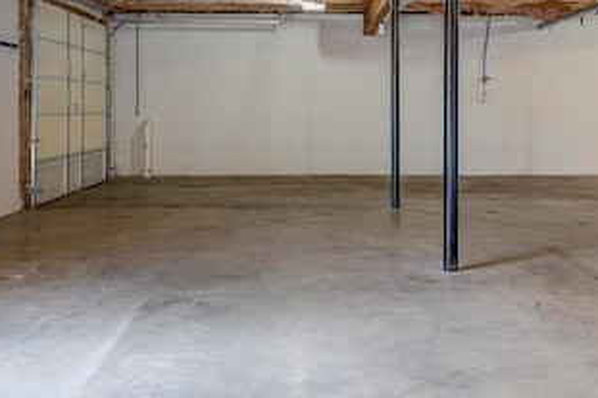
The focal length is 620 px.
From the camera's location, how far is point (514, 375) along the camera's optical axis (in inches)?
103

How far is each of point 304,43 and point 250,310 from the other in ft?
22.8

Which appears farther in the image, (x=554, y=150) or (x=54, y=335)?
(x=554, y=150)

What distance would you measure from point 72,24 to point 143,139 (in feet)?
7.49

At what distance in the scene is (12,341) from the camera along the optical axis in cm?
306

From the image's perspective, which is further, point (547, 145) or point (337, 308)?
point (547, 145)

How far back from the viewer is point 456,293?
3714 millimetres

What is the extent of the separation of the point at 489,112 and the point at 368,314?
730 cm

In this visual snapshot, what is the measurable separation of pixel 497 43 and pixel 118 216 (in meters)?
6.55

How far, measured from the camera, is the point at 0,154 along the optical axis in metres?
6.35

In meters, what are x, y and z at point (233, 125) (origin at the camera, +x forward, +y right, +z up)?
(9.87, -1.03, 1.18)

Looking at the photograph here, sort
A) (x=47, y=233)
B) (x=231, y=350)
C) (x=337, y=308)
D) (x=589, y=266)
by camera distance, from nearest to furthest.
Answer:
(x=231, y=350)
(x=337, y=308)
(x=589, y=266)
(x=47, y=233)

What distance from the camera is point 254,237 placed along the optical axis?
17.5 feet

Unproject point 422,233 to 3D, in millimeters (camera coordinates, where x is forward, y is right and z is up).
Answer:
(5421, 1065, -281)

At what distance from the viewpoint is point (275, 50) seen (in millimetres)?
9692

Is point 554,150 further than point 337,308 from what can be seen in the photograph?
Yes

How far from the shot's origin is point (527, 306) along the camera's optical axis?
3467 mm

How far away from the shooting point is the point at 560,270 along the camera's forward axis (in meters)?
4.21

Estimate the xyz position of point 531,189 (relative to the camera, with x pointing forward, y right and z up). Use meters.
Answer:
(8.25, 3.10, 0.14)

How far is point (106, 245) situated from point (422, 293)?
8.66 feet

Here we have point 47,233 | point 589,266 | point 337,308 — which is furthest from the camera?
point 47,233

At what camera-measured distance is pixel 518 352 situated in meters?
2.84

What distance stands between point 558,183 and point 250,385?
7.49 metres
